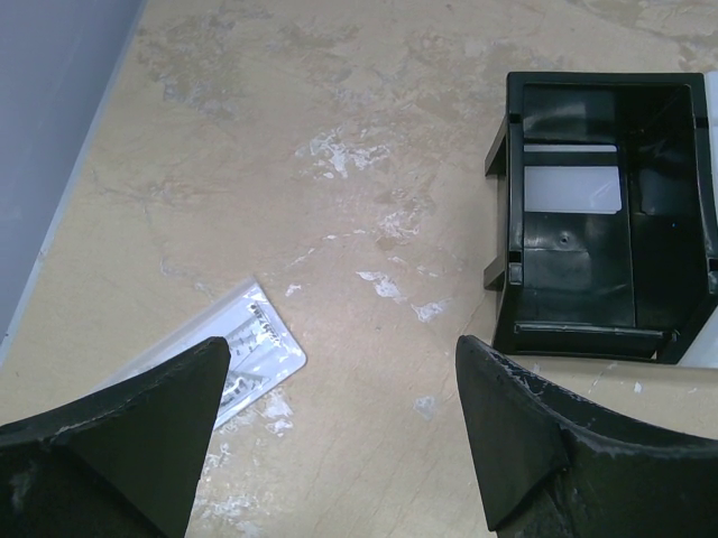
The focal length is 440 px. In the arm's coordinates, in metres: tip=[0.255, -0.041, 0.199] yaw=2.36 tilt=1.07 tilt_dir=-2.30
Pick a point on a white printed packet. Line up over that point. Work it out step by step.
White printed packet: pixel (241, 348)
Going straight down, the gripper lands at: (374, 363)
Offset right in the picture ≈ -0.102 m
Offset up in the picture ≈ 0.012 m
Picture right, in the arm's axes = (cos(yaw), sin(yaw)) = (cos(2.36), sin(2.36)) = (-0.710, 0.704)
Picture up, in the arm's axes = (-sin(yaw), cos(yaw)) = (-0.704, -0.710)
Move = offset right × picture right + offset up × picture up = -0.102 × (-0.710, 0.704) + 0.012 × (-0.704, -0.710) = (0.064, -0.080) m
Target = tip + move = (0.255, -0.041) + (0.064, -0.080) = (0.319, -0.121) m
Distance to move = √(0.064² + (-0.080)²) = 0.102 m
Lined up to begin with (within 0.02 m)? 0.102 ≥ 0.02, so no
